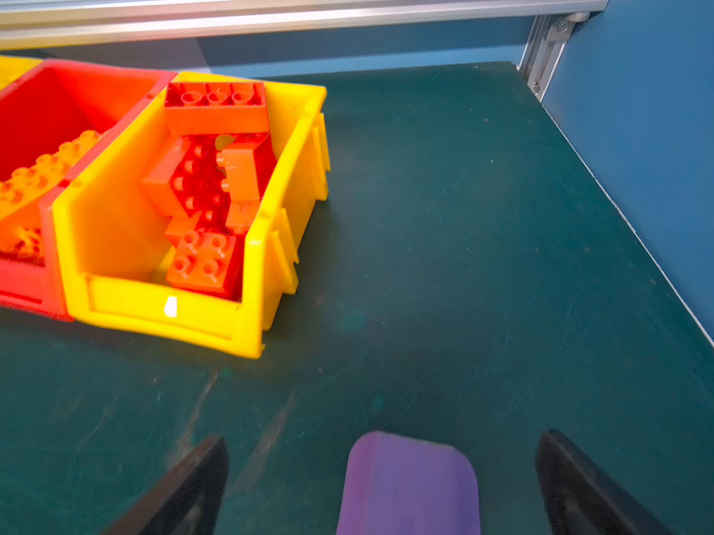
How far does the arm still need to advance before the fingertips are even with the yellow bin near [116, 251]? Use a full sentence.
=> Moving straight along its axis, the tool tip reaches the level of the yellow bin near [116, 251] after 12.9 cm.
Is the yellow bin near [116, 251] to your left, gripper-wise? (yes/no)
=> Yes.
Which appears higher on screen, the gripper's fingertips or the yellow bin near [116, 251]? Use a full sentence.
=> In the image, the yellow bin near [116, 251] appears higher than the gripper's fingertips.
